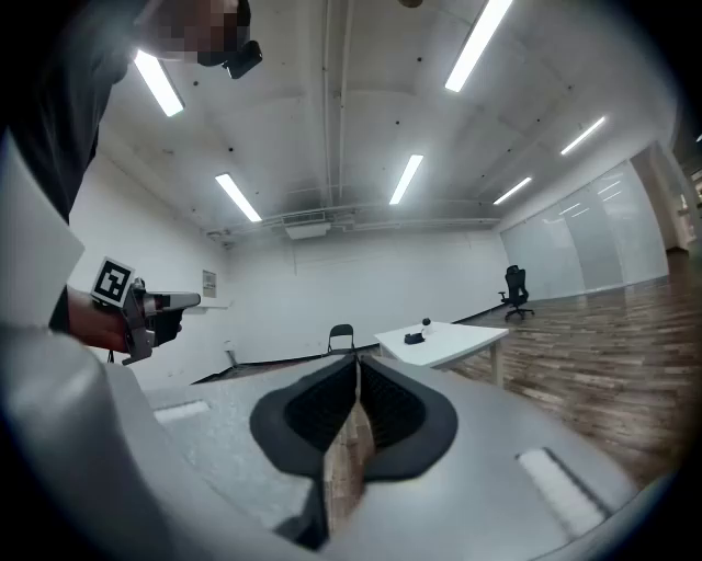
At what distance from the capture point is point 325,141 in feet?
6.214

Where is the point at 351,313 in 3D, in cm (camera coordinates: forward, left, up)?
(352.9, 12.8, -80.8)

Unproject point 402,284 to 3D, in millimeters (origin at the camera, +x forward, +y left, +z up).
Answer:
(3776, -1038, -177)

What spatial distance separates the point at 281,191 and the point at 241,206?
85.7 cm

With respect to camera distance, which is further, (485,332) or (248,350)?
(248,350)

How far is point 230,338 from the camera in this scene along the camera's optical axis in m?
3.071

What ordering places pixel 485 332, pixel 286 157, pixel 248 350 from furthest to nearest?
pixel 248 350 → pixel 286 157 → pixel 485 332

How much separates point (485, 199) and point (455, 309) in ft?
11.813

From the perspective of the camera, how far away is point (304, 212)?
2.755 m

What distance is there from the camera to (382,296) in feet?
12.057

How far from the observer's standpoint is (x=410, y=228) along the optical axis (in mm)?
4091

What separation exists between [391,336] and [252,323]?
3.291 metres

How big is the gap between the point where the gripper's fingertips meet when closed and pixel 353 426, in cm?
157.6

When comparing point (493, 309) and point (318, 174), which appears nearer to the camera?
point (318, 174)

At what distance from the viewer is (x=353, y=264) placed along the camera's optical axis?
3.738 m

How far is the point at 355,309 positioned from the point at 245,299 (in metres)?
2.518

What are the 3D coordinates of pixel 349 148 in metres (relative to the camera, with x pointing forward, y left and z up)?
(2.254, 0.130, 2.056)

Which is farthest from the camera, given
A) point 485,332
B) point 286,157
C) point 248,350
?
point 248,350

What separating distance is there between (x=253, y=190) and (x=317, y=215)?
4.093 feet

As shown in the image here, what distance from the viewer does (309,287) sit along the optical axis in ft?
11.565

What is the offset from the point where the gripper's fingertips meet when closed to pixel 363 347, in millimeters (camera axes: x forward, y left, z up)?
(3312, -140, -1494)

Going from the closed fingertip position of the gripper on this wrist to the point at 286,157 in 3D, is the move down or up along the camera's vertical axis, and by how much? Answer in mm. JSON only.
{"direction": "up", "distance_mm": 1825}

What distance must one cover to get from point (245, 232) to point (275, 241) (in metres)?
0.736

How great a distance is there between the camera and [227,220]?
2870 millimetres

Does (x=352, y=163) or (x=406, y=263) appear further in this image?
(x=406, y=263)

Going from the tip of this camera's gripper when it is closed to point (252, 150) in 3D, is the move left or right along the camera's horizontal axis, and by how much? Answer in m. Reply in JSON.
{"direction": "left", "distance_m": 1.446}

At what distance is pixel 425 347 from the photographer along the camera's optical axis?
0.782m
